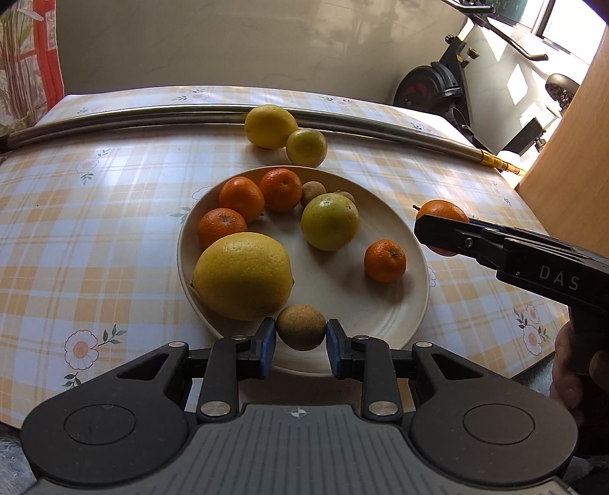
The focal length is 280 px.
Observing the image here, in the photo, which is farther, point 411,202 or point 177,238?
point 411,202

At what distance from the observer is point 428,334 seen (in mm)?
214

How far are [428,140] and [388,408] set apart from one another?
46.9 centimetres

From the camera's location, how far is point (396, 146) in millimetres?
410

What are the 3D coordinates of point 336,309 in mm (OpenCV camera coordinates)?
(28, 39, 209)

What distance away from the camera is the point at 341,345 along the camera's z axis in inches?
4.33

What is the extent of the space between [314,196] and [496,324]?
8.87 inches

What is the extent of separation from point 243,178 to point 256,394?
166 millimetres

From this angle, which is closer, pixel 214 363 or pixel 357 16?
pixel 214 363

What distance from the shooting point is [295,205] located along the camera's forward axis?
24.9 cm

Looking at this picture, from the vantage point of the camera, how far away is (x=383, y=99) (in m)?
1.45

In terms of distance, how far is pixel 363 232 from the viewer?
0.27 metres

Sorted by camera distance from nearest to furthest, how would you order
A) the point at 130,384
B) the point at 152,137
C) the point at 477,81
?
the point at 130,384
the point at 152,137
the point at 477,81

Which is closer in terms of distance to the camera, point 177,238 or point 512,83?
point 177,238

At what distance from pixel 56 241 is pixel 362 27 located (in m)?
1.57

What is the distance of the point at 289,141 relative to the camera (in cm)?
28.8

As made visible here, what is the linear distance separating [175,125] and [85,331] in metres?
0.29

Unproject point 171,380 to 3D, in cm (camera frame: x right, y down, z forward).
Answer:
(-3.7, 3.6, 7.1)

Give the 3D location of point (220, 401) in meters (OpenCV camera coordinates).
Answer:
(-0.020, 0.037, 0.064)

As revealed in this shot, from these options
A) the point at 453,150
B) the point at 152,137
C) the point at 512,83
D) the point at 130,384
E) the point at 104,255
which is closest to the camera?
the point at 130,384

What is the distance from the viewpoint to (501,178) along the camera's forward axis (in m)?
0.47

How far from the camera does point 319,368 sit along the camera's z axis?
169 mm

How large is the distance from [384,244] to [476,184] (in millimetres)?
321
